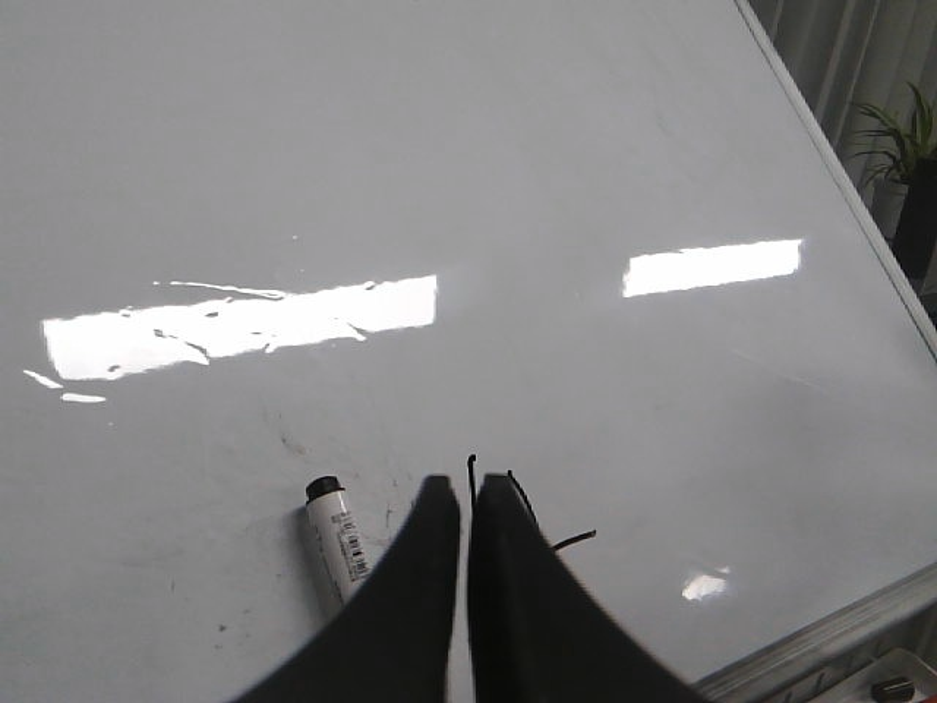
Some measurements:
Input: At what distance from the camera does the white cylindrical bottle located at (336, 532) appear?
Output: 10.7 inches
